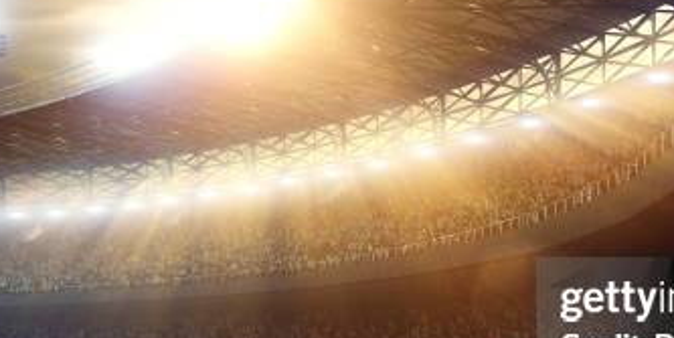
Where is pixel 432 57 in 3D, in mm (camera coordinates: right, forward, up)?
(2489, 25901, 2902)

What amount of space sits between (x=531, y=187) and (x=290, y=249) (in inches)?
509

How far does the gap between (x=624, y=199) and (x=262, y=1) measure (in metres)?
9.01

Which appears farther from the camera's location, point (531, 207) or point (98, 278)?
point (98, 278)

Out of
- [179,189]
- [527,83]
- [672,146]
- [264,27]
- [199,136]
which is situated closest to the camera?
[672,146]

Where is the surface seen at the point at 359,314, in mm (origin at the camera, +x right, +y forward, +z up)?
(666, 29498, -4351)

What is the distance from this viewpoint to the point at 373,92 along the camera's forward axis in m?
29.7

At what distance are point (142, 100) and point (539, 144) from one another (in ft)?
37.1

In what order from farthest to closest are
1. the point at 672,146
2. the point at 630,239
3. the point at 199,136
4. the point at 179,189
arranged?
1. the point at 179,189
2. the point at 199,136
3. the point at 630,239
4. the point at 672,146

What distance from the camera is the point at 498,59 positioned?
25760 mm

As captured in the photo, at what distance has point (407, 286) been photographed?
1018 inches

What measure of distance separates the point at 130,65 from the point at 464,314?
10.1 metres

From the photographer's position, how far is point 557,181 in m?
23.1

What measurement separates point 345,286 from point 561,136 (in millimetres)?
7127

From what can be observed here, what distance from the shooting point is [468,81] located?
28359 millimetres

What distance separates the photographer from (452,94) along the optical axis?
2982cm

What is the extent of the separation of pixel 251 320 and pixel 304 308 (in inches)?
122

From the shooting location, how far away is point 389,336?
1066 inches

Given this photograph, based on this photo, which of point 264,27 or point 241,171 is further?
point 241,171

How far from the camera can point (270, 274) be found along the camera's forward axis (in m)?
30.0

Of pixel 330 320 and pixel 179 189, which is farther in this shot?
pixel 179 189

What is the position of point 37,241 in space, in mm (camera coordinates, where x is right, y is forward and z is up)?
(-13947, 47694, -3441)

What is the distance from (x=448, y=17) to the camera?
22154 millimetres
